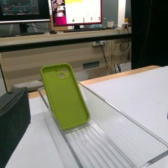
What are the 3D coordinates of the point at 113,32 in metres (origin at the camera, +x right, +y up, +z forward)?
(0.318, 0.566, 1.670)

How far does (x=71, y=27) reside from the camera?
6.226 feet

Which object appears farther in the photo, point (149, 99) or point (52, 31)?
point (52, 31)

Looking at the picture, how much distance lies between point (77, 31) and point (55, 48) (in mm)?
347

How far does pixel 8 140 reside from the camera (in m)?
0.070

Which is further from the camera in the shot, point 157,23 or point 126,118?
point 157,23

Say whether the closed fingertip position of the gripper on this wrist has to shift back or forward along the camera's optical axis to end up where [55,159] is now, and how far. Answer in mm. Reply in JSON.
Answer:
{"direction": "forward", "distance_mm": 131}

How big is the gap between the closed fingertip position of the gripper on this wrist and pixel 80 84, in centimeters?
24.4

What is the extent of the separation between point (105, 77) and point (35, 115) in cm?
36.9

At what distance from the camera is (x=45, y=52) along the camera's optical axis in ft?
4.688

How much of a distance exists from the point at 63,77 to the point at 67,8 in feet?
5.282

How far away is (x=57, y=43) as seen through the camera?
1.149 meters

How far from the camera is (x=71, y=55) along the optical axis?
1560 millimetres

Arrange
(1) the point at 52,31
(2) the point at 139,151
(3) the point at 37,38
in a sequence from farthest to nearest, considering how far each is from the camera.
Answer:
(1) the point at 52,31 > (3) the point at 37,38 > (2) the point at 139,151

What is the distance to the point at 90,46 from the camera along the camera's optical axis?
5.303 ft

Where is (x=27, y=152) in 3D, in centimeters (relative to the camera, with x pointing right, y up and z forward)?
(-9.8, -11.8, 26.0)

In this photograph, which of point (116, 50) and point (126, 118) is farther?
point (116, 50)

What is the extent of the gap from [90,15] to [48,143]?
1798mm

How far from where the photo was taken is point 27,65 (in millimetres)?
1396

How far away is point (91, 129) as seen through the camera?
308 millimetres

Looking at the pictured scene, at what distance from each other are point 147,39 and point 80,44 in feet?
2.148

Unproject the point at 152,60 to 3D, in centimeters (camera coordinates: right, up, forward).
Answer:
(70.0, 24.1, 156.2)

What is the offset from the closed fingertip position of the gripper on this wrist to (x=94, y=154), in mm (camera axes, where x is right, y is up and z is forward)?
(8, -109, 135)

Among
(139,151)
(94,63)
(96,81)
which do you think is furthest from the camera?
(94,63)

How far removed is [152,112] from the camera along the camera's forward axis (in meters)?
0.360

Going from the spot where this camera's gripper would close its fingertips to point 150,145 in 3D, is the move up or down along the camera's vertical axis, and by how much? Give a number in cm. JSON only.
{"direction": "down", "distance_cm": 7.1}

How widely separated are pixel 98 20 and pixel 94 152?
184.3cm
